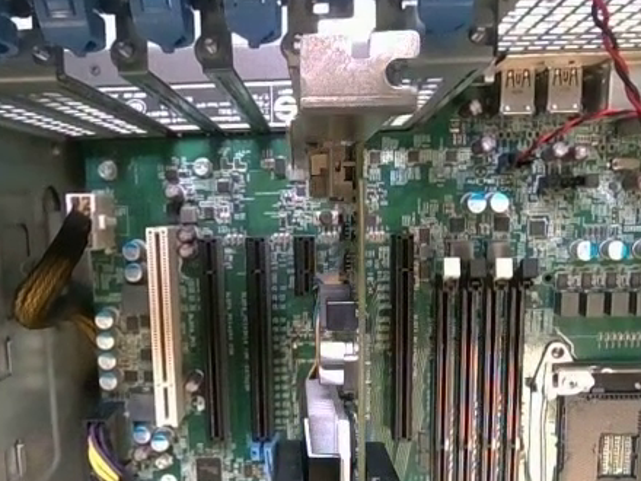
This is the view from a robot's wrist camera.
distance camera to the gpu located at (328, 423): 139 millimetres
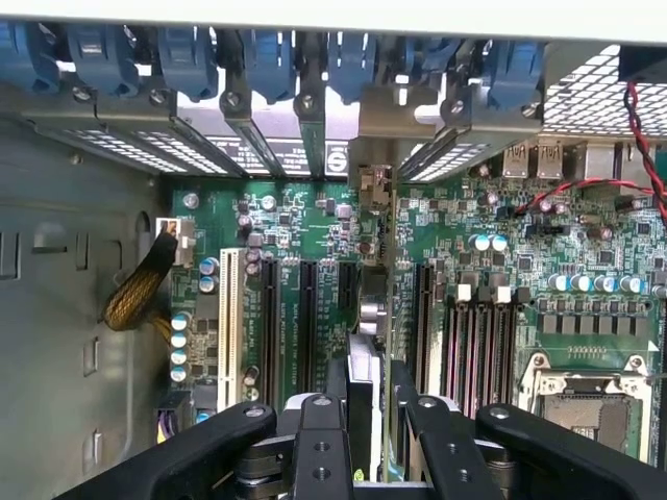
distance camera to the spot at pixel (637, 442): 228 millimetres
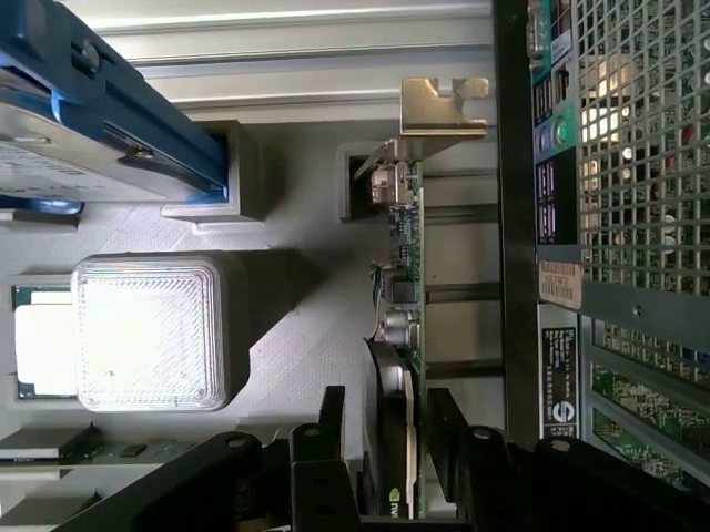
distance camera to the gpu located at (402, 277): 149 millimetres
